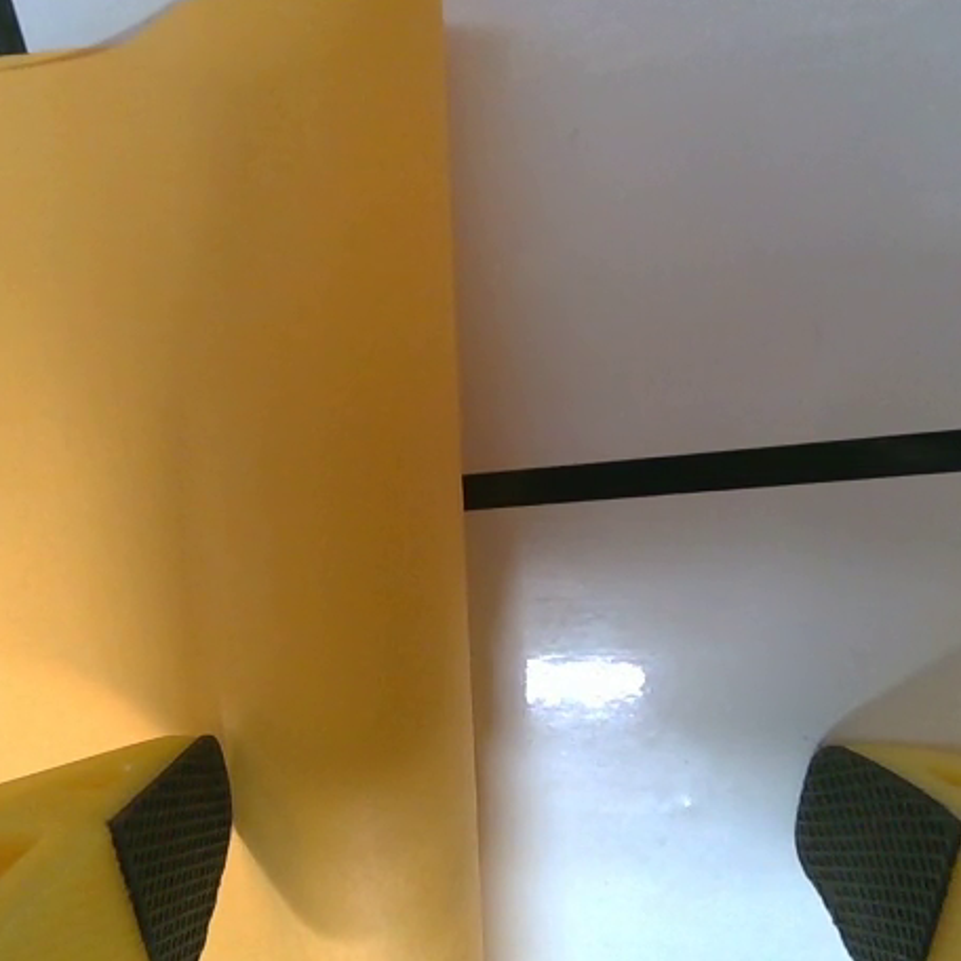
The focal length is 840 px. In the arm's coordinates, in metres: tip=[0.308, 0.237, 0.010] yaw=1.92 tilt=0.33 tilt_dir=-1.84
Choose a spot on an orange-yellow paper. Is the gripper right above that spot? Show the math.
Orange-yellow paper: pixel (146, 293)
Going straight down, the gripper lands at: (536, 753)
Offset right in the picture ≈ -0.038 m
Offset up in the picture ≈ 0.053 m
Picture right, in the arm's axes = (cos(yaw), sin(yaw)) = (cos(1.92), sin(1.92)) = (-0.342, 0.940)
Picture up, in the arm's axes = (-sin(yaw), cos(yaw)) = (-0.940, -0.342)
Move = offset right × picture right + offset up × picture up = -0.038 × (-0.342, 0.940) + 0.053 × (-0.940, -0.342) = (-0.037, -0.054) m
New position = tip + move = (0.308, 0.237) + (-0.037, -0.054) = (0.271, 0.183) m
Distance to move = √((-0.037)² + (-0.054)²) = 0.065 m
Lined up (within 0.02 m)? 0.065 ≥ 0.02, so no
